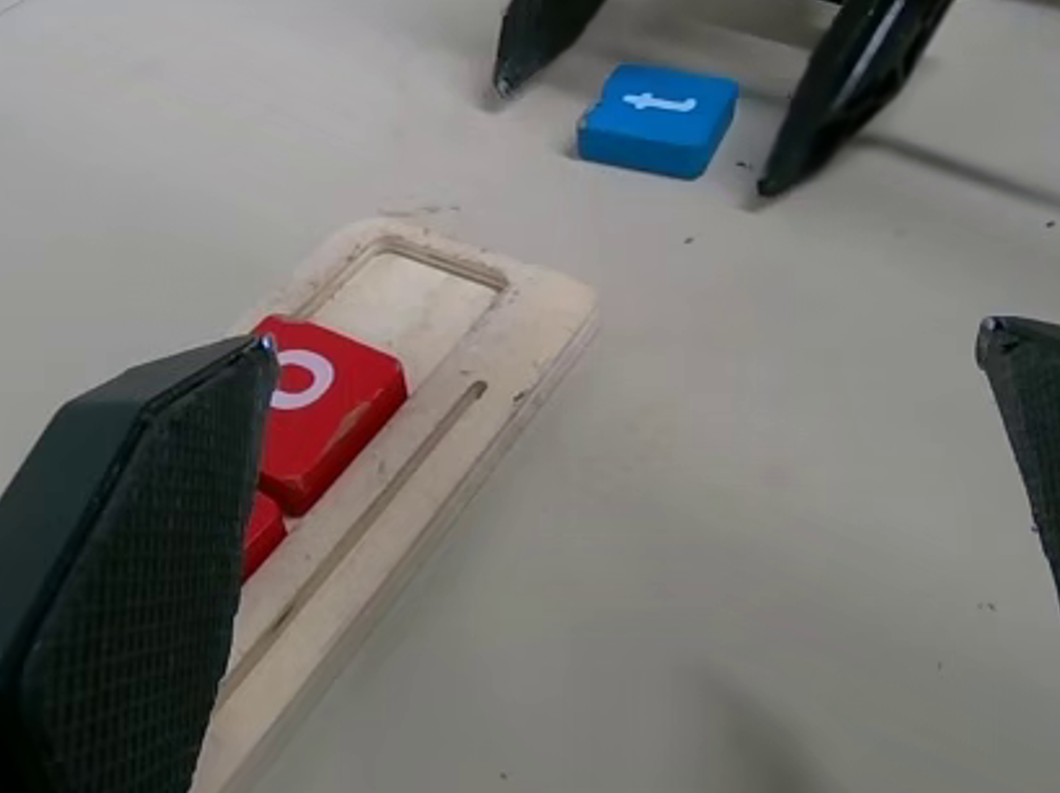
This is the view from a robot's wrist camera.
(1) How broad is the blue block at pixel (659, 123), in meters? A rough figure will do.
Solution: 0.03 meters
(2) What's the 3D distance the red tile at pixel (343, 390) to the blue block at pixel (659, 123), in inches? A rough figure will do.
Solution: 4 inches
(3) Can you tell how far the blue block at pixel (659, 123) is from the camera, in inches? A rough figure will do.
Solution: 9 inches
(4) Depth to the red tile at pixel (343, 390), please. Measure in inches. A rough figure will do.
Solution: 7 inches
